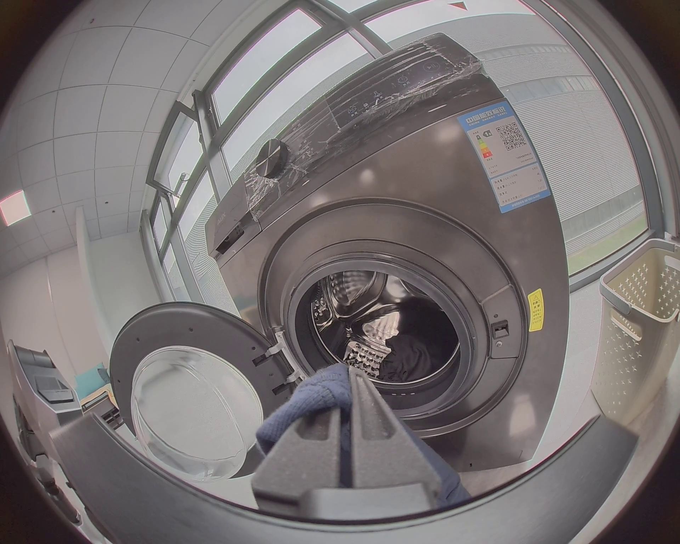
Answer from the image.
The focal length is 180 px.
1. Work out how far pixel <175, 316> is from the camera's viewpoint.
27.1 centimeters
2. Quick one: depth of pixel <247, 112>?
109.4 centimeters
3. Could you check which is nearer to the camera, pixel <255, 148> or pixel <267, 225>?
pixel <267, 225>
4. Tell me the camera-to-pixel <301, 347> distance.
34.8 centimeters
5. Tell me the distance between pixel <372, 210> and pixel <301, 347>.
28.8 centimeters
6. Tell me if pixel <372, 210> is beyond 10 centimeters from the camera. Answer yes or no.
yes
